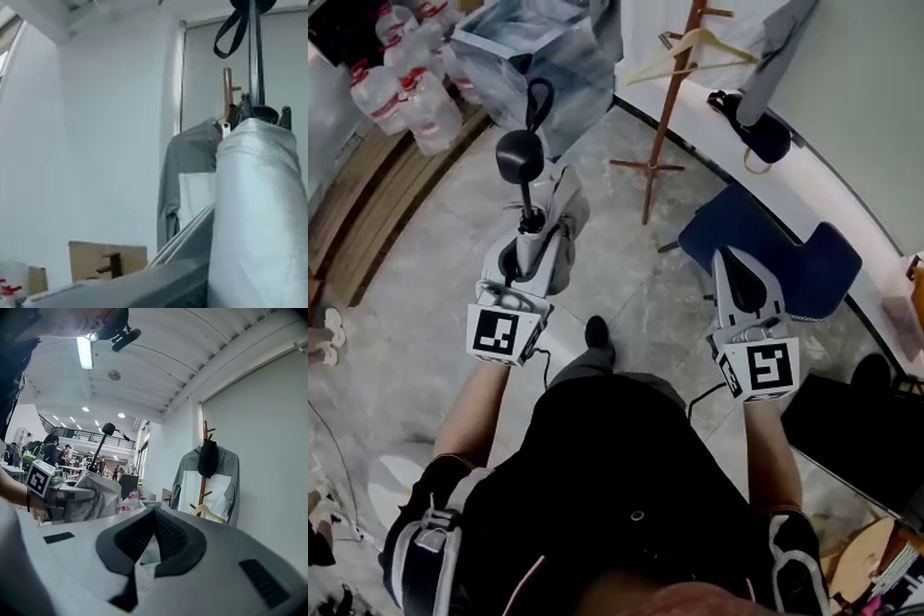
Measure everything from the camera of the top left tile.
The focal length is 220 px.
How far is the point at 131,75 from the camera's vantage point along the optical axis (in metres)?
1.53

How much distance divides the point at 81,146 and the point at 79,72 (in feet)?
2.10

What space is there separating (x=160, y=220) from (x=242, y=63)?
1.16 m

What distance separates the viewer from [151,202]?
122.8 centimetres

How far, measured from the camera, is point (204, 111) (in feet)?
4.57

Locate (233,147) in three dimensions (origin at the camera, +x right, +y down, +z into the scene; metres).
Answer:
(0.033, -0.003, 0.088)

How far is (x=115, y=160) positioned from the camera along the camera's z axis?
1427 millimetres

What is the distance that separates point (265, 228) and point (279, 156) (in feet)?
0.11

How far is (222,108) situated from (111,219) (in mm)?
950

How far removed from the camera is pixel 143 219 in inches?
48.79

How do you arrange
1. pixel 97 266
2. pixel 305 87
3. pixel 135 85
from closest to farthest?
pixel 305 87
pixel 97 266
pixel 135 85

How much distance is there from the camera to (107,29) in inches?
72.48

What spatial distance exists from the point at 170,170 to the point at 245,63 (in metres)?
1.00

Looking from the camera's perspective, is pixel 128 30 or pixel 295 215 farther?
pixel 128 30

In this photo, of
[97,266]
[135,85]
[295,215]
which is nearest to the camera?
[295,215]

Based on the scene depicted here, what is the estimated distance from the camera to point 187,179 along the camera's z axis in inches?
30.18

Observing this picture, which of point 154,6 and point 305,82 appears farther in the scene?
point 154,6

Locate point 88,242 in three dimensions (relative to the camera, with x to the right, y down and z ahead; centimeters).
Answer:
(-41.8, 51.7, 138.0)

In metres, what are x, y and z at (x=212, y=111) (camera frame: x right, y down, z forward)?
(0.357, -0.275, 1.365)

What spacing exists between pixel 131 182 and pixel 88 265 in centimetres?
56.3

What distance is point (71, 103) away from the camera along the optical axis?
181.5 cm

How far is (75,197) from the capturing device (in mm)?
1562

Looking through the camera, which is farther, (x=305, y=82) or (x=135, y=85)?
(x=135, y=85)
